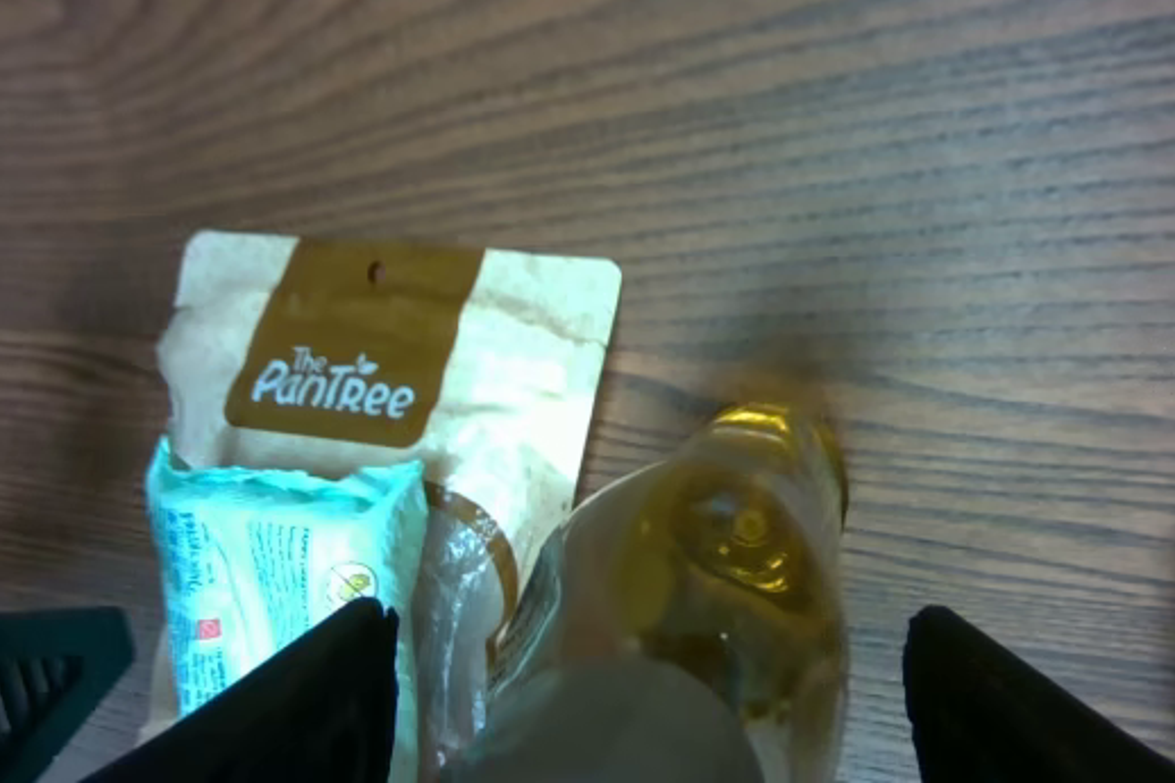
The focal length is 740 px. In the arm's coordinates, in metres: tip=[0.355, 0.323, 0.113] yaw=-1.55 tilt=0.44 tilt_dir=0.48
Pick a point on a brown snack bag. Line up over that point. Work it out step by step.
Brown snack bag: at (354, 355)
Going straight down, the gripper lands at: (755, 479)
Gap right in the picture ≈ -0.118 m
Gap up in the picture ≈ 0.034 m
Picture right, in the arm's axes = (cos(yaw), sin(yaw)) = (cos(-1.55), sin(-1.55)) = (0.021, -1.000)
Picture up, in the arm's axes = (-sin(yaw), cos(yaw)) = (1.000, 0.021)
Move = gap right * picture right + gap up * picture up = -0.118 * (0.021, -1.000) + 0.034 * (1.000, 0.021) = (0.032, 0.119) m
Goal = tip + move = (0.355, 0.323) + (0.032, 0.119) = (0.387, 0.442) m
Distance to move = sqrt(0.032^2 + 0.119^2) = 0.123 m
Already lined up (within 0.02 m)? 0.123 >= 0.02, so no
